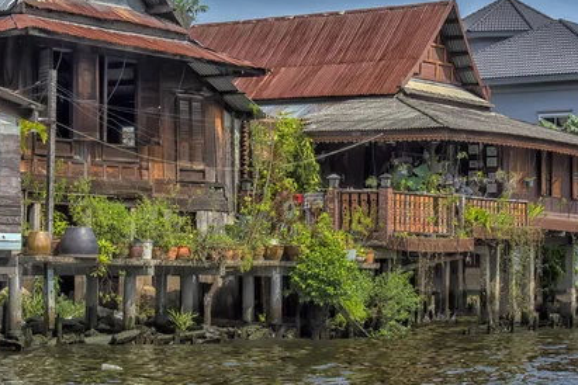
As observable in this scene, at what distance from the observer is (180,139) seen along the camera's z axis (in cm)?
3411

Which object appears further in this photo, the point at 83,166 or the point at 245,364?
the point at 83,166

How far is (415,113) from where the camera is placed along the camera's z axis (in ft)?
124

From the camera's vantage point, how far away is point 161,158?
33.5 meters

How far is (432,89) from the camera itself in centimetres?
4225

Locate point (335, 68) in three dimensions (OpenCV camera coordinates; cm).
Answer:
(130, -348, 4267)

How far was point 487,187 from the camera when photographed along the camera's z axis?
36.3 m

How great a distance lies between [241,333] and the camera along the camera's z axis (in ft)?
97.8

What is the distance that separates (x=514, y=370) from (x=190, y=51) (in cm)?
1090

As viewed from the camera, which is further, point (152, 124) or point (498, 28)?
point (498, 28)

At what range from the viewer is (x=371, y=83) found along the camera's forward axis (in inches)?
1621

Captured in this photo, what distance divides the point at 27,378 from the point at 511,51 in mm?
39170

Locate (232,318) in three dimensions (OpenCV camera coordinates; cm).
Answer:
(-121, 271, 3293)

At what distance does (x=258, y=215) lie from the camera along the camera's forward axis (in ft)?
103

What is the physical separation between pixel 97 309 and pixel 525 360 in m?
8.09

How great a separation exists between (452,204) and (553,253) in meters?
7.54

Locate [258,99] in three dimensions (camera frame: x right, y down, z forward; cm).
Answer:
(-86, -259, 4226)

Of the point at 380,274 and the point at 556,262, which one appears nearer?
the point at 380,274

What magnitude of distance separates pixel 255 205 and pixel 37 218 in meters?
5.47

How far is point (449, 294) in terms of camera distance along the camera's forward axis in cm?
3771

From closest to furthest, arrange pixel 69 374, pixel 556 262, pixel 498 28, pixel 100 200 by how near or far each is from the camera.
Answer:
pixel 69 374 → pixel 100 200 → pixel 556 262 → pixel 498 28

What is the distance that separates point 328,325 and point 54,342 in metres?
6.18

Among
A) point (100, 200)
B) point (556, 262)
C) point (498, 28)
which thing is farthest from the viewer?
point (498, 28)
